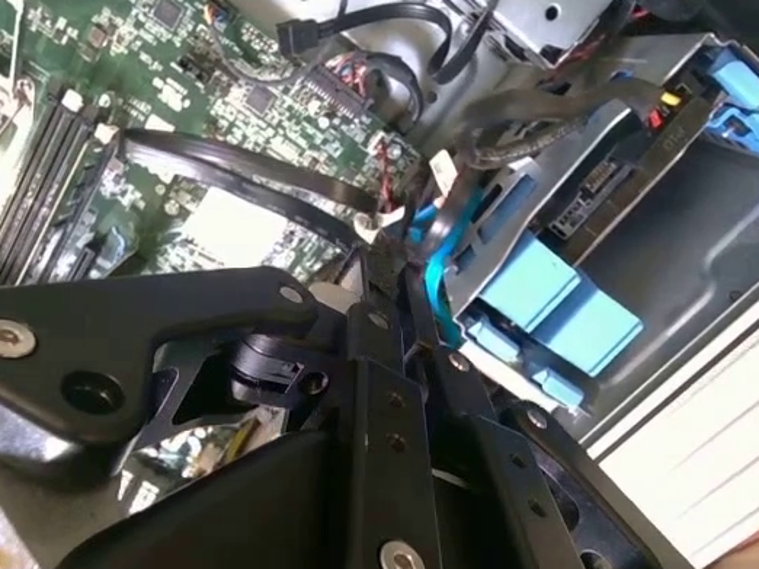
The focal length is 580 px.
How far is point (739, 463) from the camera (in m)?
0.410
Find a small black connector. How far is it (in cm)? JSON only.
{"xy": [298, 37], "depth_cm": 25.9}
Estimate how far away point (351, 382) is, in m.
0.093
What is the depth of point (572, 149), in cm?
19.3
